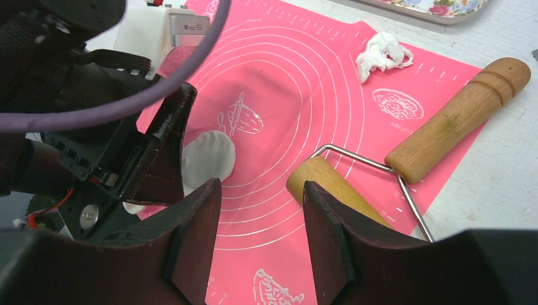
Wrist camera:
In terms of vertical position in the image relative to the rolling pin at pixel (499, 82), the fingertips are further down.
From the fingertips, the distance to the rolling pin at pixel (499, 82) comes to 18.5 centimeters.
